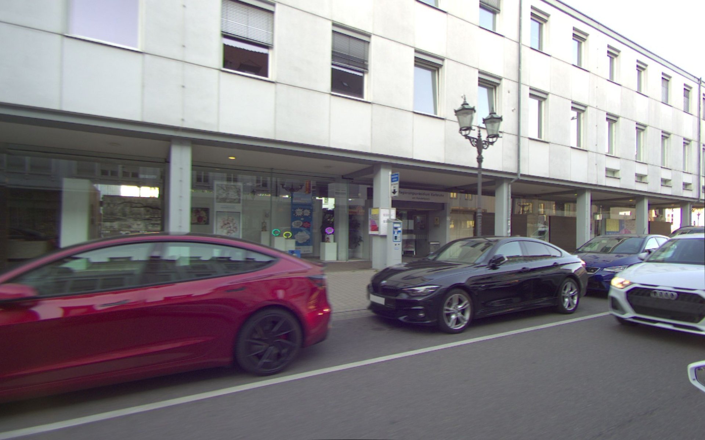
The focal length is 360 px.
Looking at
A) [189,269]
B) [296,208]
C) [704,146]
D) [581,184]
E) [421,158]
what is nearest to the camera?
[189,269]

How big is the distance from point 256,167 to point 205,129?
4.11 metres

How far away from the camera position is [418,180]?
651 inches

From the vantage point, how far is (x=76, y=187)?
34.0 feet

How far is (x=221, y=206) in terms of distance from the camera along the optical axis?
40.8 feet

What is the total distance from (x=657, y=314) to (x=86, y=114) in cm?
1129

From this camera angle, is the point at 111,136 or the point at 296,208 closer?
the point at 111,136

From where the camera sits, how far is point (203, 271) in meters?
4.89

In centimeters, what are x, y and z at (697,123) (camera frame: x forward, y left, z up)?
(2507, -2372, 661)

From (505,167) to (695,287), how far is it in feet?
34.9

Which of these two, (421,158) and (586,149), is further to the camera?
(586,149)

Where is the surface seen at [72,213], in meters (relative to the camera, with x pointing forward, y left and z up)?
(10.31, 8.05, 0.25)

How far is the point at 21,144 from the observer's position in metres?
9.94

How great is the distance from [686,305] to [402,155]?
28.2 feet

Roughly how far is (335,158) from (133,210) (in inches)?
252

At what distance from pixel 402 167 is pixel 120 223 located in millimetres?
9445

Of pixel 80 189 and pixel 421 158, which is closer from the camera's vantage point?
pixel 80 189

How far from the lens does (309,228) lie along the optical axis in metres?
15.7

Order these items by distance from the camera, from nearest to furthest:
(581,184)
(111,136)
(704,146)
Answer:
(111,136) < (581,184) < (704,146)

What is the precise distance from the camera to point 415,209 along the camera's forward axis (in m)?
18.9

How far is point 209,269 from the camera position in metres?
4.89

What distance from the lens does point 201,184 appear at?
1880cm

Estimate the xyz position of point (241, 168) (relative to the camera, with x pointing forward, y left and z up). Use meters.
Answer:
(13.38, 4.23, 1.93)
